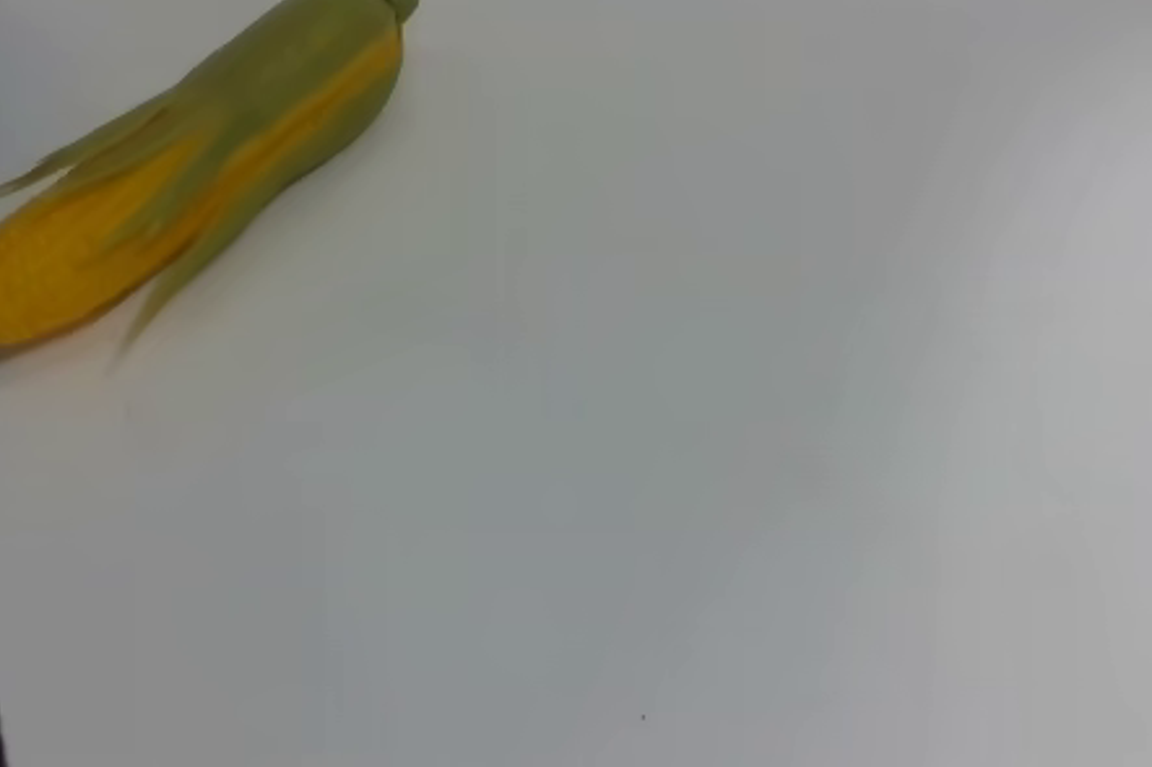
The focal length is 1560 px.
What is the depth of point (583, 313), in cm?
47.8
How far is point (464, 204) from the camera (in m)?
0.51
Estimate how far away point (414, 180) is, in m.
0.52
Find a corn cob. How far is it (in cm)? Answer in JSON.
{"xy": [170, 183], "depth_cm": 46.6}
